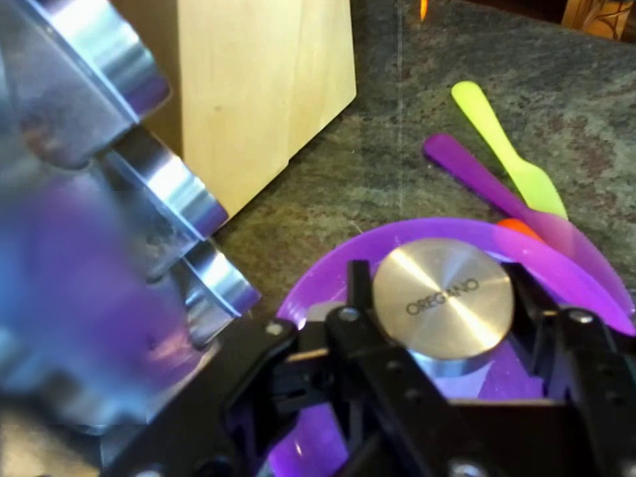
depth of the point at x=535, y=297 13.5 cm
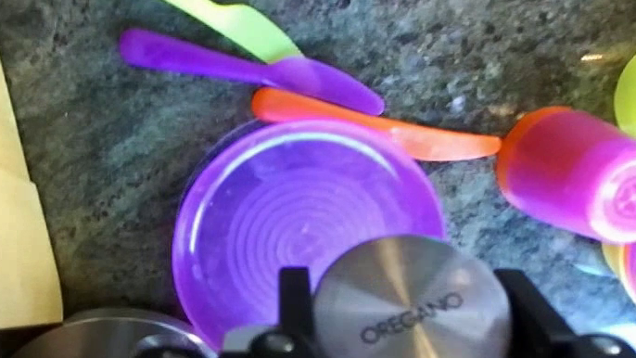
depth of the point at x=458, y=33 46.0 cm
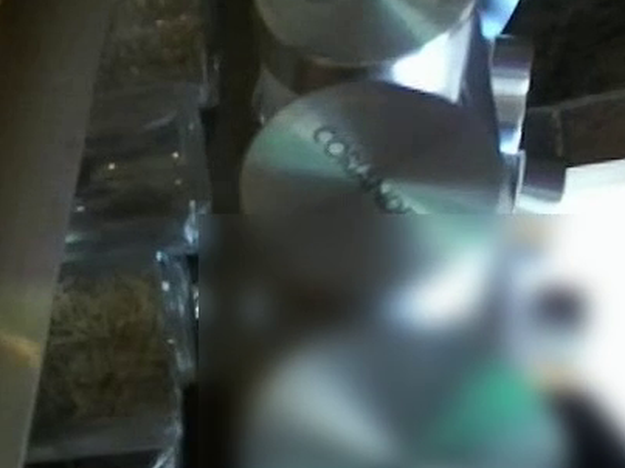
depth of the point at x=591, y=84 48.0 cm
